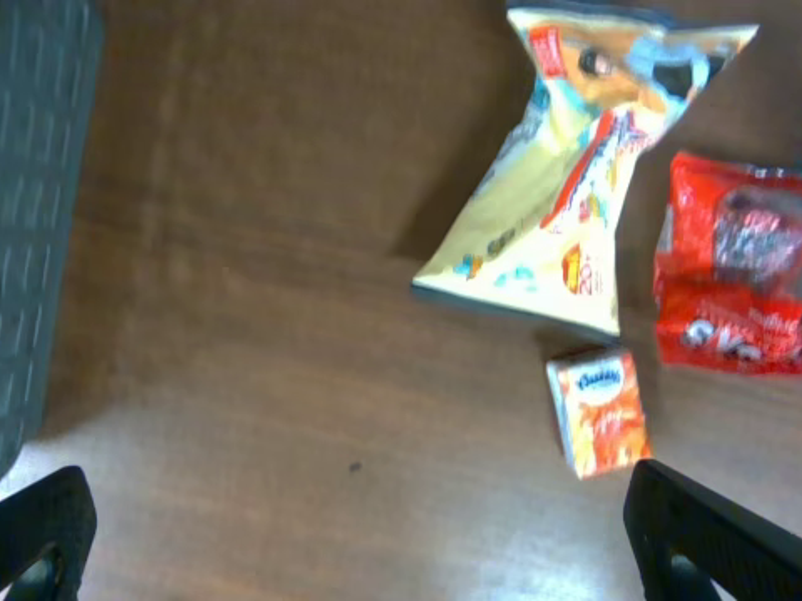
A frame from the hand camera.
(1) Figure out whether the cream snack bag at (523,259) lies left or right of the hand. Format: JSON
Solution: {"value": "right"}
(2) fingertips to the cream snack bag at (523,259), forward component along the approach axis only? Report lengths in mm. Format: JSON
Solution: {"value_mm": 223}
